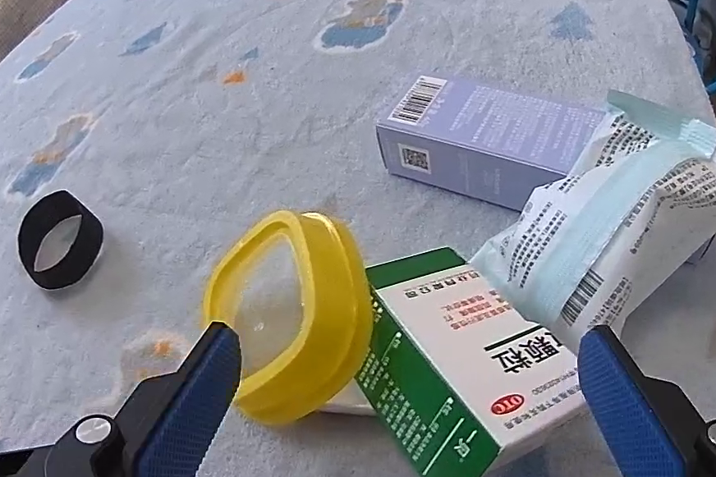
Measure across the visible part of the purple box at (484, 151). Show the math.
Actual span ≈ 5.2 cm
Opposite edges: (474, 199), (498, 88)
Span in the image = √((498 - 474)² + (199 - 88)²) = 114 px
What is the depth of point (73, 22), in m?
0.461
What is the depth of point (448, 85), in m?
0.233
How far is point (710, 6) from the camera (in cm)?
95.4
